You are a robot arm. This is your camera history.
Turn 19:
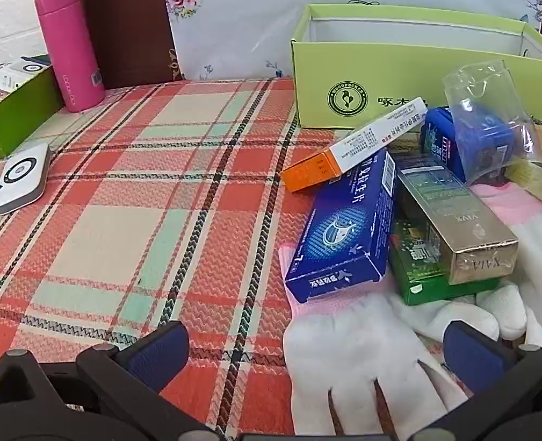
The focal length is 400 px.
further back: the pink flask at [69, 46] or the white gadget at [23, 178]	The pink flask.
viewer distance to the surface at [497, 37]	40.5 centimetres.
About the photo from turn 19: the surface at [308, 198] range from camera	31.0 centimetres.
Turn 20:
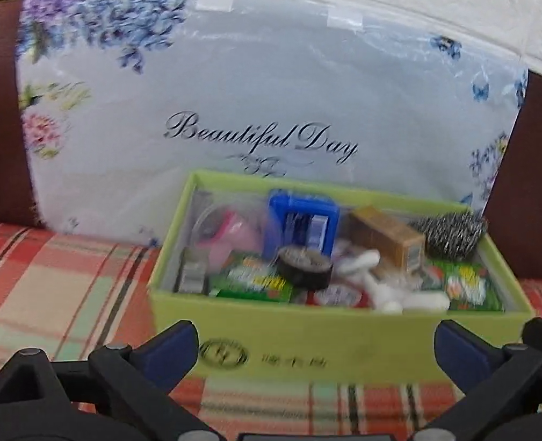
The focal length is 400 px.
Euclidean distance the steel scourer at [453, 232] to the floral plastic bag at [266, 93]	20.8 centimetres.
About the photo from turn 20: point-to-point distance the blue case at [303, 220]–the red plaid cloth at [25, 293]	27.3 centimetres.
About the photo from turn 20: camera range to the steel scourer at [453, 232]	33.8 centimetres.
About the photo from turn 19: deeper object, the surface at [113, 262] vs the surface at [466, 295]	The surface at [113, 262].
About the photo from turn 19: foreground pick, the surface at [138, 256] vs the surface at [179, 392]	The surface at [179, 392].
